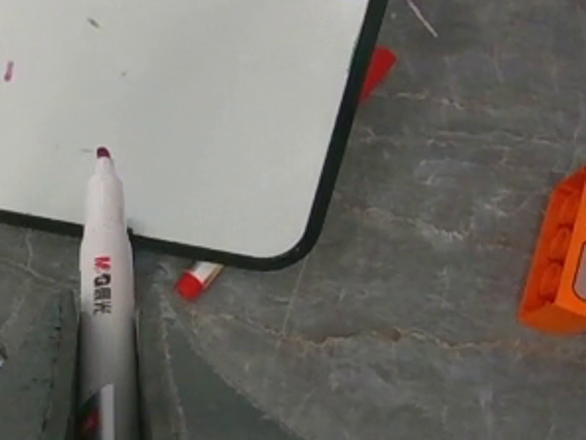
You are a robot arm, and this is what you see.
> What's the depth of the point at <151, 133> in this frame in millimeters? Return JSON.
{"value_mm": 296}
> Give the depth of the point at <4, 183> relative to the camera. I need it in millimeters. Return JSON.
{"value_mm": 301}
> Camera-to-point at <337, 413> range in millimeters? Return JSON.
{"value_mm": 337}
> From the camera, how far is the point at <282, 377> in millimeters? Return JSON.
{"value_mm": 336}
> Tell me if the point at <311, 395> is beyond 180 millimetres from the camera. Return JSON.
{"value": true}
